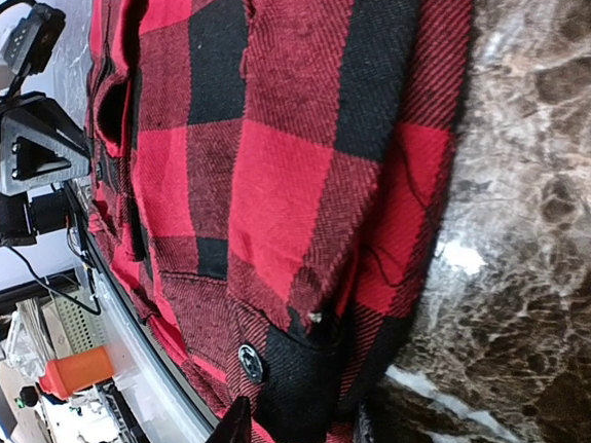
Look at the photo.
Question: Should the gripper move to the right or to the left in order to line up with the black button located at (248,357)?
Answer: Left

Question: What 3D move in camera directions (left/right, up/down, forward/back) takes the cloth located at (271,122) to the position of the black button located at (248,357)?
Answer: 0.9 cm to the left / 5.7 cm down / 2.2 cm forward

